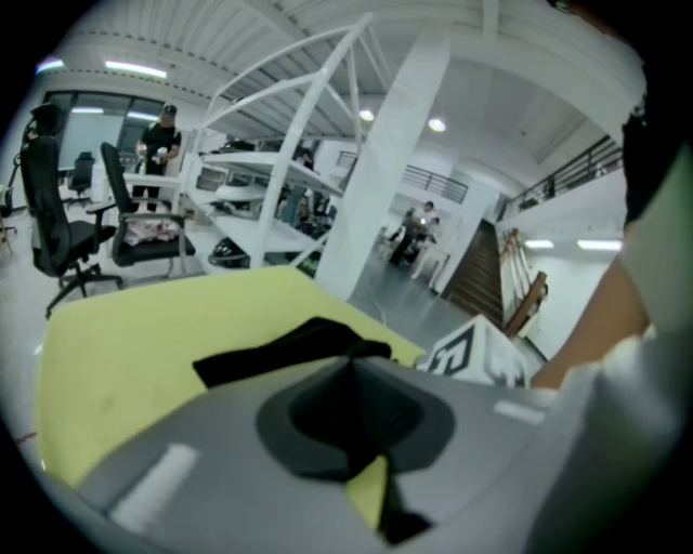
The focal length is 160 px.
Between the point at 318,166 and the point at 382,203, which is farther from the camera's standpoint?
the point at 318,166

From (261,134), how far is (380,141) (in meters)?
1.42

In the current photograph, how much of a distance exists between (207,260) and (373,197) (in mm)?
1408

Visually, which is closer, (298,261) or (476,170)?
(298,261)

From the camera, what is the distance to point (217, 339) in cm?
21.1

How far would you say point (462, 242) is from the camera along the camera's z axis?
7.701 ft

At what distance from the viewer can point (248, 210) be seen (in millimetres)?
1046

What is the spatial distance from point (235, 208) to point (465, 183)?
6.93 metres

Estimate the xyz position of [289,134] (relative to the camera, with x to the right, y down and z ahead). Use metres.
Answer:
(-0.238, -0.571, 0.507)

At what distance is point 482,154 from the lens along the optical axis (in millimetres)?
3925

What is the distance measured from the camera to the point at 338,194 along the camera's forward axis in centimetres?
101.8

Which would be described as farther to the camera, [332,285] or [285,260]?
[285,260]

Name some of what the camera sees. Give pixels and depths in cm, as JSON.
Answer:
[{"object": "black fabric", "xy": [284, 347], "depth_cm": 21.1}]

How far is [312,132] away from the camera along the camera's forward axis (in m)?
1.05

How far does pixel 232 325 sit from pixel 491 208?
6.95 metres

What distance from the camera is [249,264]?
127.8cm

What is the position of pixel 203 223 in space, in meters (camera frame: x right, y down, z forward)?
(-2.028, -0.748, 1.755)

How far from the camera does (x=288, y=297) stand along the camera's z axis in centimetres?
39.2
